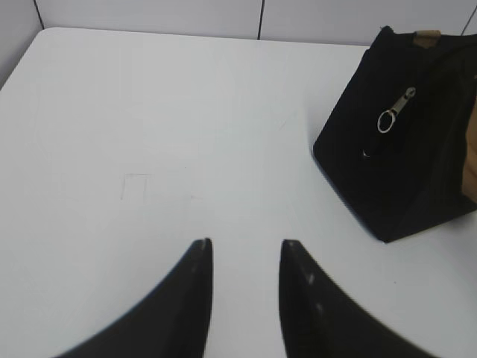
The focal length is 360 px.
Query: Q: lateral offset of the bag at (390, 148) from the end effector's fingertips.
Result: right: 135 millimetres
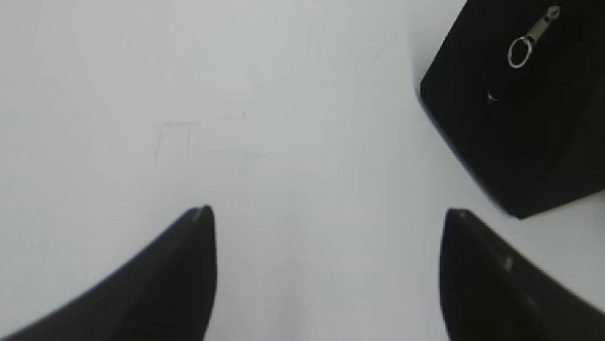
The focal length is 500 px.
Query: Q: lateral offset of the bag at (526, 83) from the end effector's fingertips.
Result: right: 135 millimetres
